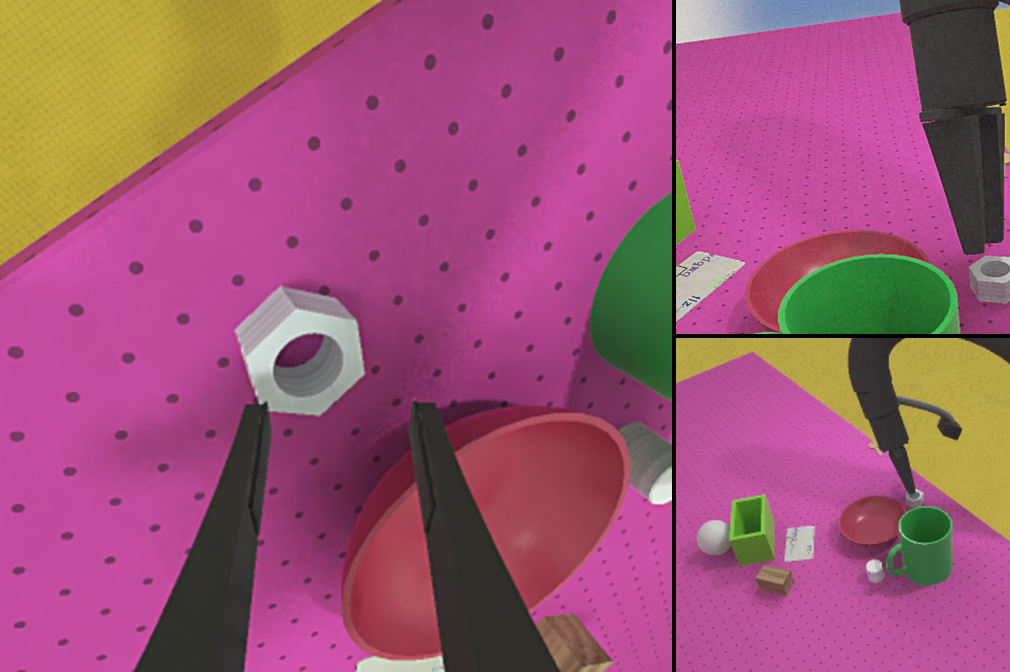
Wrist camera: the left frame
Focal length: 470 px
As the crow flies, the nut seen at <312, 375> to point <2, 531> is one hundred five millimetres.
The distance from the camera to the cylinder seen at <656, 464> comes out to two hundred sixteen millimetres.
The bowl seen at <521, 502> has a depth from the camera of two hundred nineteen millimetres.
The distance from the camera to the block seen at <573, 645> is two hundred ninety-four millimetres.
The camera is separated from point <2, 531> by one hundred forty millimetres.
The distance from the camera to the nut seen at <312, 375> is one hundred forty-five millimetres.
